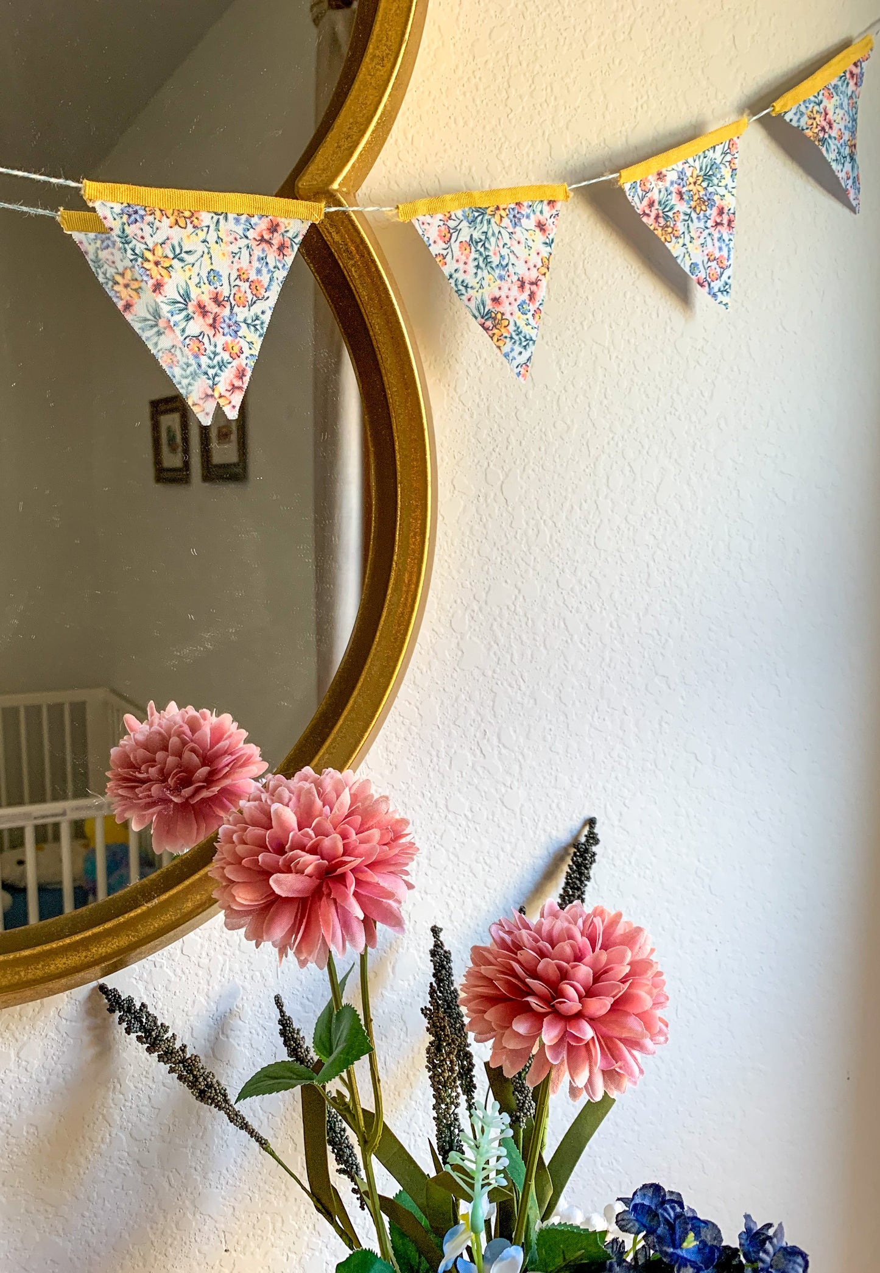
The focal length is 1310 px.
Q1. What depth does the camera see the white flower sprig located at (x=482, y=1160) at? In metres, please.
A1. about 0.567 metres

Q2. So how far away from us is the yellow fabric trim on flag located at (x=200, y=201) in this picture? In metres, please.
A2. about 0.679 metres

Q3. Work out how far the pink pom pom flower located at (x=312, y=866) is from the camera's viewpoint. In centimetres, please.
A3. about 57.2 centimetres

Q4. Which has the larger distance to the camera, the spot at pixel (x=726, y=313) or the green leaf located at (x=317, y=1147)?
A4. the spot at pixel (x=726, y=313)

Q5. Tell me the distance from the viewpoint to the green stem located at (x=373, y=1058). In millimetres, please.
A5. about 621 millimetres

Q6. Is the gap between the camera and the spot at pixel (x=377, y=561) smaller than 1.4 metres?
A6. yes

